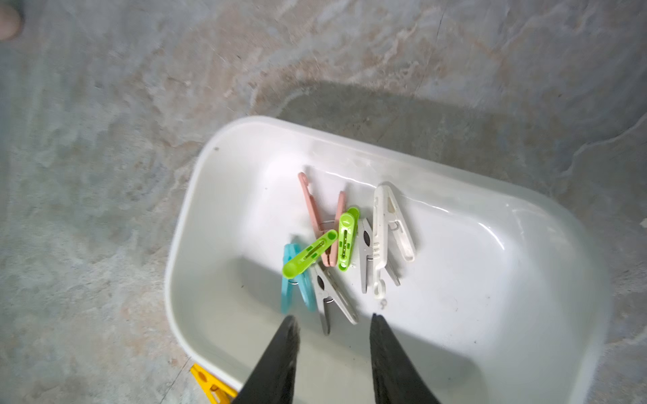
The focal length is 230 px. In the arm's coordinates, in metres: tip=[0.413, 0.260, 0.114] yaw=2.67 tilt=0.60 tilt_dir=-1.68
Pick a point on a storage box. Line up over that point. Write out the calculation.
Storage box: pixel (217, 195)
Going straight down, the gripper lands at: (358, 275)
Gap right in the picture ≈ -0.109 m
Gap up in the picture ≈ 0.061 m
Picture right, in the arm's axes = (cos(yaw), sin(yaw)) = (cos(2.67), sin(2.67)) = (-0.891, 0.454)
Picture up, in the arm's axes = (-sin(yaw), cos(yaw)) = (-0.454, -0.891)
Move = gap right × picture right + gap up × picture up = -0.109 × (-0.891, 0.454) + 0.061 × (-0.454, -0.891) = (0.069, -0.104) m
Target = tip + move = (0.413, 0.260) + (0.069, -0.104) = (0.482, 0.156) m
Length of the move = √(0.069² + (-0.104)²) = 0.125 m
Lined up already (within 0.02 m)? 0.125 ≥ 0.02, so no
